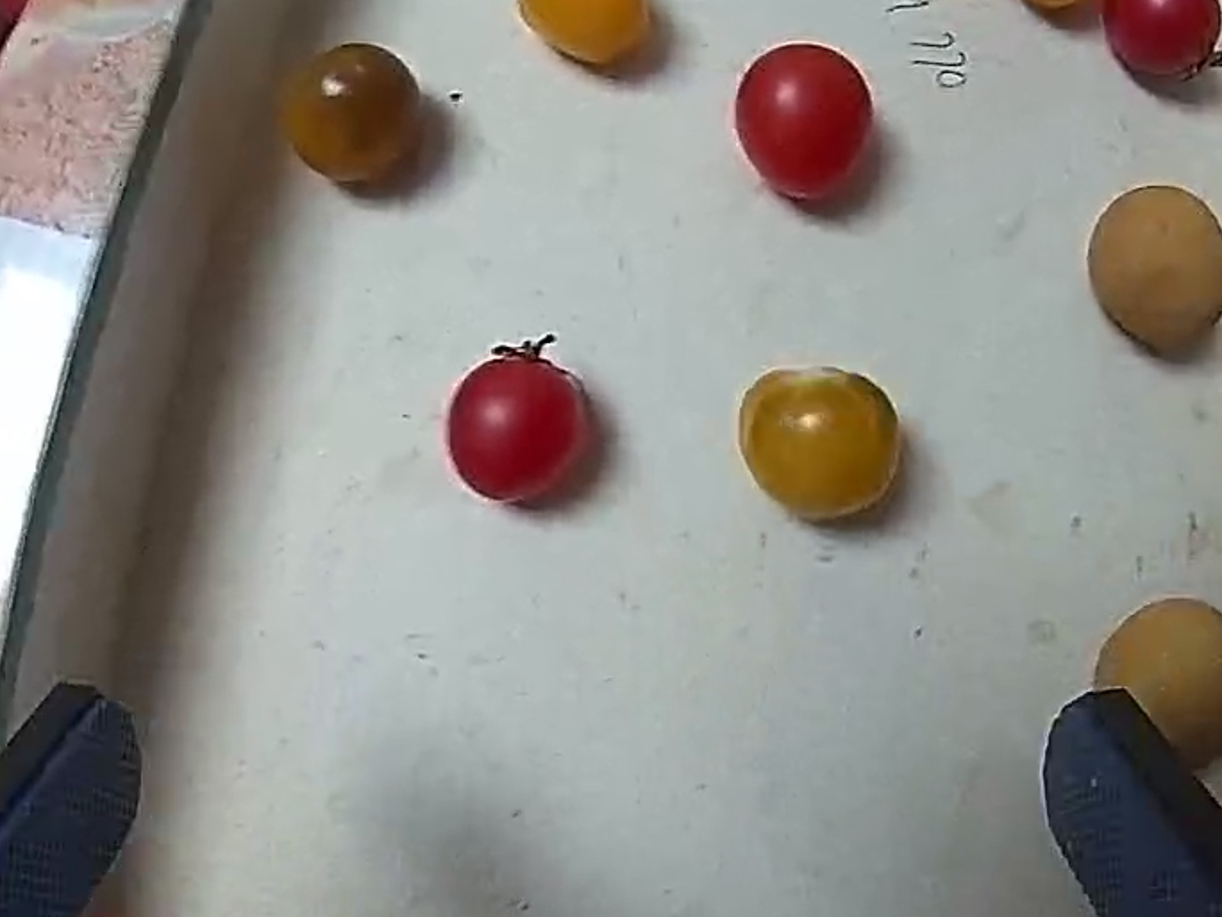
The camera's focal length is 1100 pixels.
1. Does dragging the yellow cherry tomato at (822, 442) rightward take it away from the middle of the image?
yes
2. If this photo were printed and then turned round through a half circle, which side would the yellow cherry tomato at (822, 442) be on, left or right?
left
